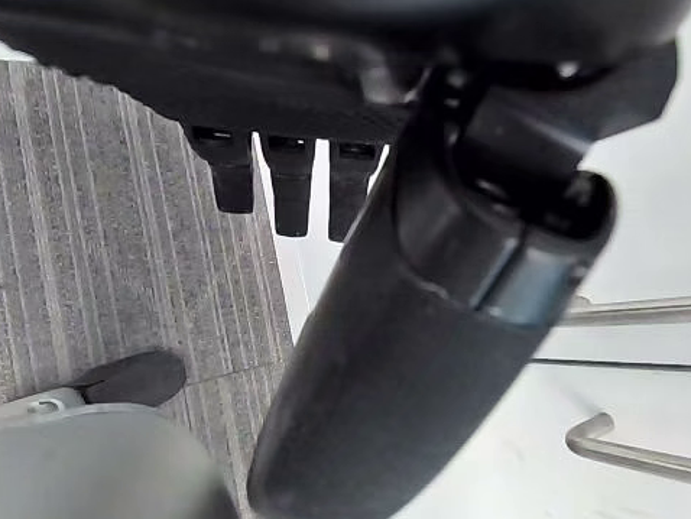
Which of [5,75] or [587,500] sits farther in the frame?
[5,75]

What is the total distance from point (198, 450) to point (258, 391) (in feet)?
1.810

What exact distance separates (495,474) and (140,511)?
244mm

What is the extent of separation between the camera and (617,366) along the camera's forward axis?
0.197 m

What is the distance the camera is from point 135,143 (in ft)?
2.137

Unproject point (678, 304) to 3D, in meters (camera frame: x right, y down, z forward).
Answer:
(0.130, 0.017, 0.167)

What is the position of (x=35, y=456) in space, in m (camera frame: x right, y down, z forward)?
(-0.088, 0.056, 0.133)

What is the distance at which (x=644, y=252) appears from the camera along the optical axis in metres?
0.177

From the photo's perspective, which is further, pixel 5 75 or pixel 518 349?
pixel 5 75

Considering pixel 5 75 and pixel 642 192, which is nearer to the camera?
pixel 642 192

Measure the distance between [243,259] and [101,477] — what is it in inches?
22.28

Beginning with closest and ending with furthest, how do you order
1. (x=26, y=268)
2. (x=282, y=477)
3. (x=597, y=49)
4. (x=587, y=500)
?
1. (x=597, y=49)
2. (x=282, y=477)
3. (x=587, y=500)
4. (x=26, y=268)

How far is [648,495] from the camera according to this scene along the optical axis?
198 mm

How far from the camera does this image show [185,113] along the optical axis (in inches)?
2.89

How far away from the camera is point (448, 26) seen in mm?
46

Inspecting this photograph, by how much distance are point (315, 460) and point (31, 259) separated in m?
0.643

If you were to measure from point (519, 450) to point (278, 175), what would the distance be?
0.238 m

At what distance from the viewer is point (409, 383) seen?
6.1 centimetres

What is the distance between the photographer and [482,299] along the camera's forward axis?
52 mm

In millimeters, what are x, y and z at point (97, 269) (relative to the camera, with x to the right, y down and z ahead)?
(-328, 12, 611)

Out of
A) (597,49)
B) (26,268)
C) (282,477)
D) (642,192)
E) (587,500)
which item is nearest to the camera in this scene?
(597,49)

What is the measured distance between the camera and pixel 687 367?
0.558 ft

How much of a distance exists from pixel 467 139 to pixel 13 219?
0.685 meters
